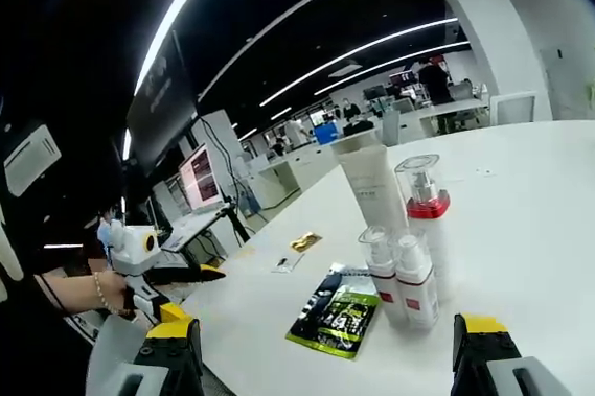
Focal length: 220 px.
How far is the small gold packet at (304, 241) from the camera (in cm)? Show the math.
Actual size ≈ 6.1 cm
Edges: (294, 248), (316, 235)
Size in the image = √((316 - 294)² + (248 - 235)²) = 26 px
Depth = focal length · actual size / size in the image = 220 · 6.1 / 26 = 51.6 cm
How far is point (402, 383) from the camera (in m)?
0.164
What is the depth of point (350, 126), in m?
2.673
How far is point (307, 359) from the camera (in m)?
0.237
